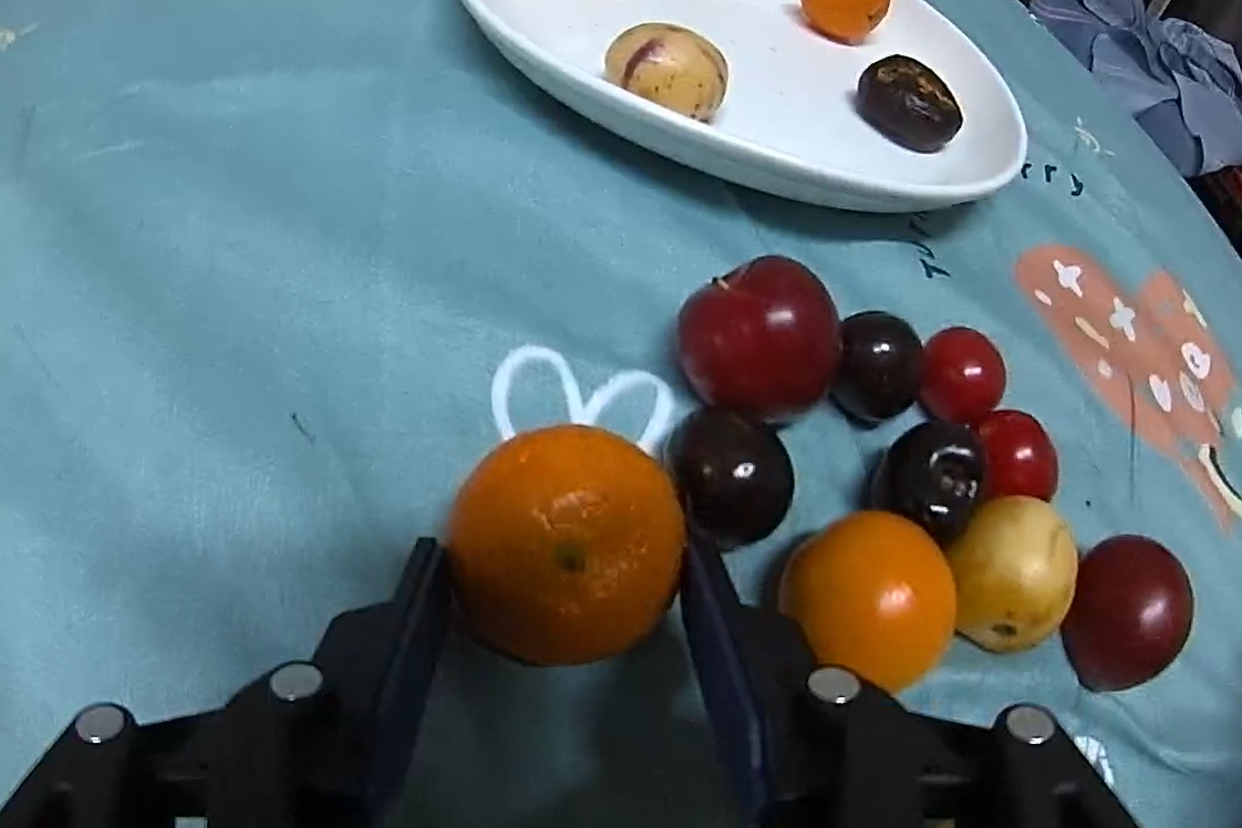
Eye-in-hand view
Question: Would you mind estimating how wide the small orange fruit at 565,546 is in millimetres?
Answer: 41

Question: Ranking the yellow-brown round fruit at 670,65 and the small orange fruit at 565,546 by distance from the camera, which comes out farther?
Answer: yellow-brown round fruit

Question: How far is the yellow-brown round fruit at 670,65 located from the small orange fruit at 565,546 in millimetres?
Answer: 160

